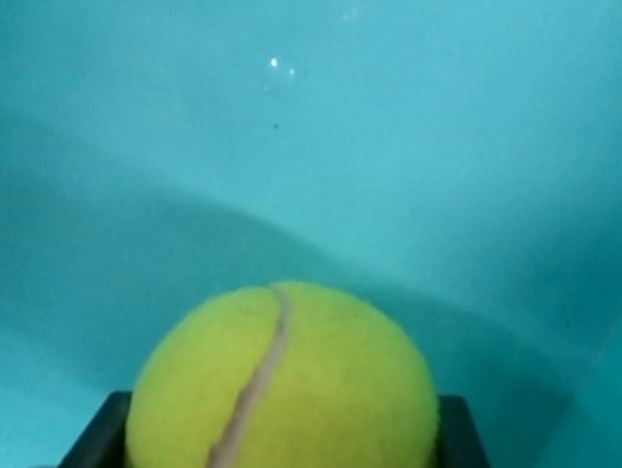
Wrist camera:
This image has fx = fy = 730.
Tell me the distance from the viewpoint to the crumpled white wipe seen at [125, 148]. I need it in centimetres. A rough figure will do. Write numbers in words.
Not visible.
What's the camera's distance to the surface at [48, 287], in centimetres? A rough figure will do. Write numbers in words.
Twenty-two centimetres.
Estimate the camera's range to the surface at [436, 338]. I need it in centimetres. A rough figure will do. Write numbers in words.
Twenty-one centimetres.
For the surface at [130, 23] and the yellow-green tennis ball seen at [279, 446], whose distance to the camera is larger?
The surface at [130, 23].
